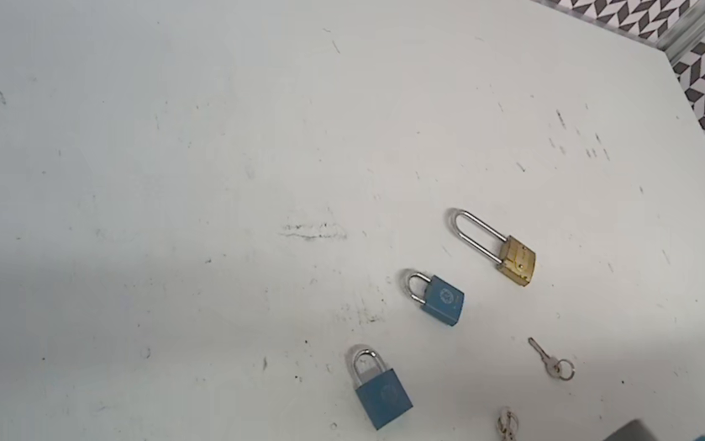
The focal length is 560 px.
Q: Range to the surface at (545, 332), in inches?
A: 15.5 inches
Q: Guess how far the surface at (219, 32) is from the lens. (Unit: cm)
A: 40.3 centimetres
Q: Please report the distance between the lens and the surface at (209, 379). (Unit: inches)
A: 11.4 inches
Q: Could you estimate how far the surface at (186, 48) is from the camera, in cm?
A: 38.5 centimetres
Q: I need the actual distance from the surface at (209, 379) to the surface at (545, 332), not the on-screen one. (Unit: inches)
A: 9.2 inches
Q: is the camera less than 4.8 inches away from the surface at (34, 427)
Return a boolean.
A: False
